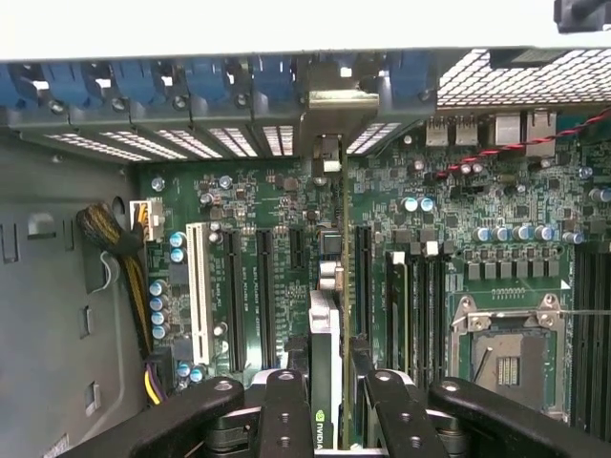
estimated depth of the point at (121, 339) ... 21.7 cm
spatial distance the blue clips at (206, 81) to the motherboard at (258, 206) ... 12.8 cm
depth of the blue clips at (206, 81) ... 11.4 cm
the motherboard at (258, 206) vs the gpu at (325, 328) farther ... The motherboard
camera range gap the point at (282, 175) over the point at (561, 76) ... 7.9 cm
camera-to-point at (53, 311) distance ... 15.9 cm
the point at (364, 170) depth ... 23.8 cm
